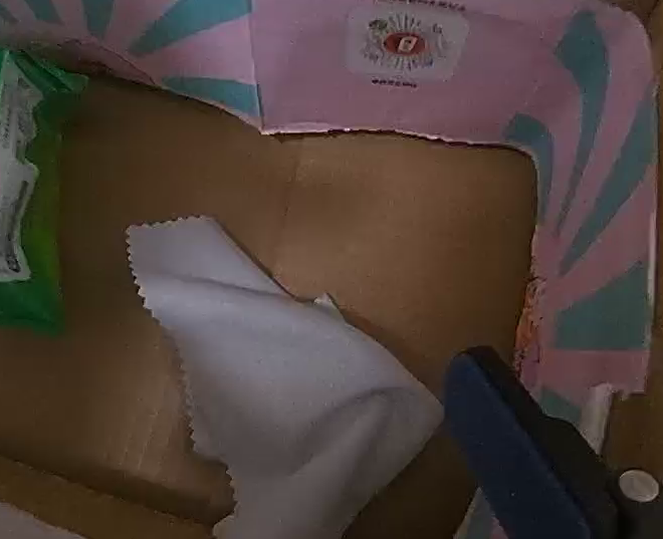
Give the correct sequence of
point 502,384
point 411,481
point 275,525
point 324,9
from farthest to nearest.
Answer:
point 411,481 > point 275,525 > point 324,9 > point 502,384

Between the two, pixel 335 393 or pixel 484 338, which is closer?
pixel 335 393

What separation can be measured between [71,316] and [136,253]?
34mm

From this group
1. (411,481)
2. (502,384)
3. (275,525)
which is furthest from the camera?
(411,481)

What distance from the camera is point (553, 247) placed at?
16.7 cm

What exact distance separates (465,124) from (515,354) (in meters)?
0.07

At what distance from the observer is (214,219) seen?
18.9 centimetres

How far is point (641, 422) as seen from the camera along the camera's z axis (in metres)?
0.10

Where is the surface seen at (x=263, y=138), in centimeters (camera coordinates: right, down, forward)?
(-2.1, -4.2, 19.4)

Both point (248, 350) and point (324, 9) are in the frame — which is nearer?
point (324, 9)

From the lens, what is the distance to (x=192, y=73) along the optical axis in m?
0.17

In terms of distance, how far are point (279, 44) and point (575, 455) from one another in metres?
0.12

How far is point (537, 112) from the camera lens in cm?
16.4

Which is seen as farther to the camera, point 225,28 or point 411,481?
point 411,481

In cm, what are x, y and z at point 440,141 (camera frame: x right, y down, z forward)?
(3.6, -4.0, 19.2)

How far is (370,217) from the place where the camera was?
19.1 centimetres

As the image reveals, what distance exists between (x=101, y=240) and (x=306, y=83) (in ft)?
0.28

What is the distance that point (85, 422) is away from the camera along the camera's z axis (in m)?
0.18

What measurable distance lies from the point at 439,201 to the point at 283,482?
0.10 m

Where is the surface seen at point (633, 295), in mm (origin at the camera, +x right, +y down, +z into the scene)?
(61, 7, 113)

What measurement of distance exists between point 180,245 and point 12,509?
92mm

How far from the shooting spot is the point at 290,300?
6.98 inches

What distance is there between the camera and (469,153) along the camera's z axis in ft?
0.63
